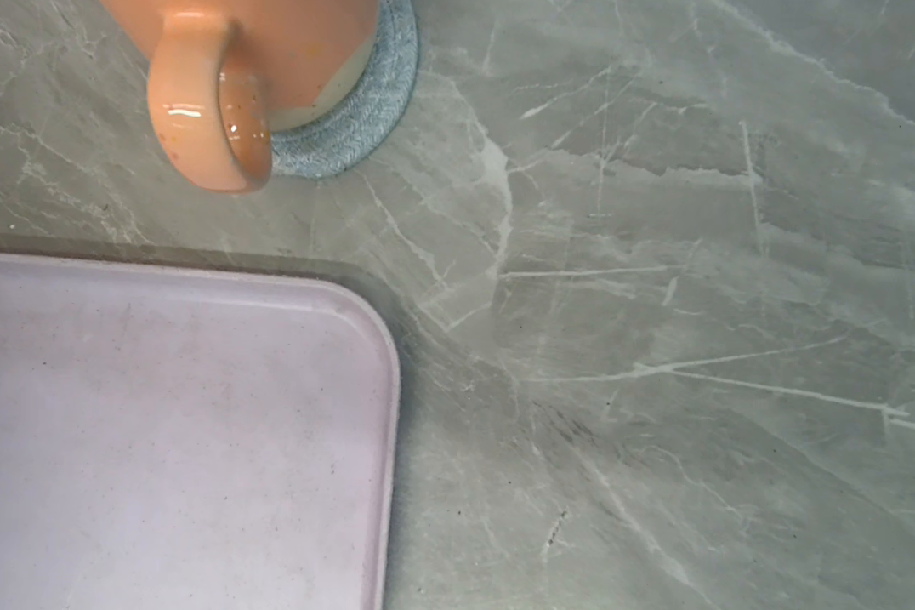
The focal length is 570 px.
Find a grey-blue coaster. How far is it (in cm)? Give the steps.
Pixel: (316, 151)
Edges: (303, 177), (412, 10)
Size in pixels = √((412 - 303)² + (177 - 10)²) = 199 px
Actual size ≈ 7.8 cm
Depth = focal length · actual size / size in pixels = 570 · 7.8 / 199 = 22.3 cm
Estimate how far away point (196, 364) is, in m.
0.222
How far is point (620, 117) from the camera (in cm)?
23.0
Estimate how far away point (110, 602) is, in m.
0.214
